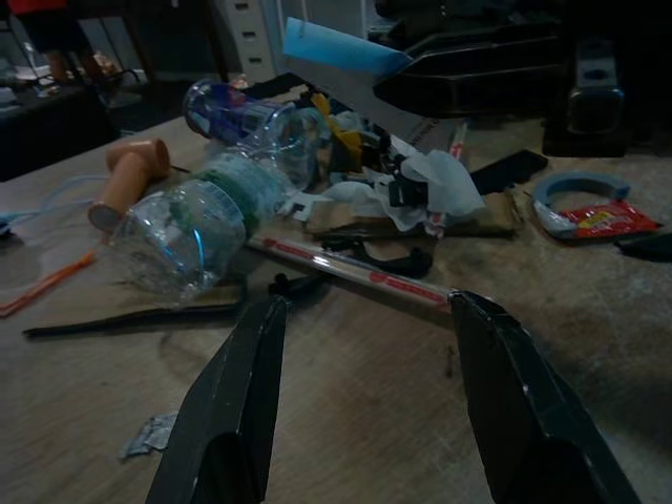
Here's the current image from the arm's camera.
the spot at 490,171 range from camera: 14.0 in
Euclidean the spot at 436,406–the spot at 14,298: 12.5 in
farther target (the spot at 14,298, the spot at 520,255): the spot at 14,298
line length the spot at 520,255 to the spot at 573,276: 1.3 in
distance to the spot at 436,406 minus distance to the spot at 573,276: -1.9 in
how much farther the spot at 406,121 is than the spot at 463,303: 3.8 in
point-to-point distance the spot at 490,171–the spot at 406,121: 7.0 in
